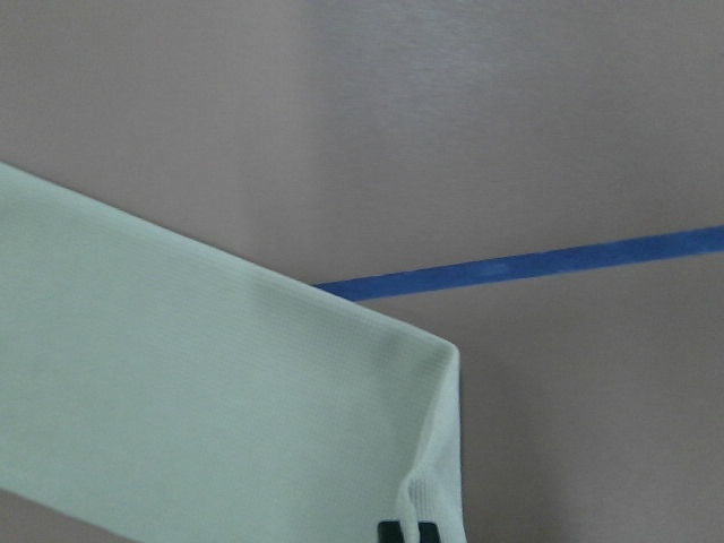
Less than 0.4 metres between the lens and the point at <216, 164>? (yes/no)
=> yes
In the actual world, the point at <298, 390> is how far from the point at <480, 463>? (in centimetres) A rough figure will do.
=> 9 centimetres
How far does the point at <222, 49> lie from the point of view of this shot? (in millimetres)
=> 249 millimetres
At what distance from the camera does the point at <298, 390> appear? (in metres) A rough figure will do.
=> 0.24 metres
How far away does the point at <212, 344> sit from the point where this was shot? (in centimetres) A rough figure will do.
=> 25 centimetres
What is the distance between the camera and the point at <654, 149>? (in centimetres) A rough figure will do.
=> 21 centimetres
